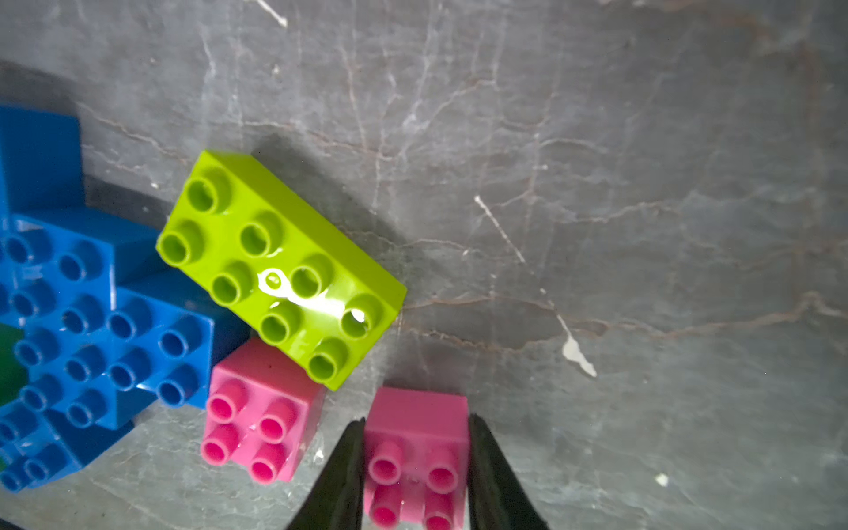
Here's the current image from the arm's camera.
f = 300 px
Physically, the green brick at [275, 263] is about 0.061 metres in length.
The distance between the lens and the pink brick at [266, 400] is 0.091 metres.
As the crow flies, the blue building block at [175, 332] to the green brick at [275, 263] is 0.035 metres.
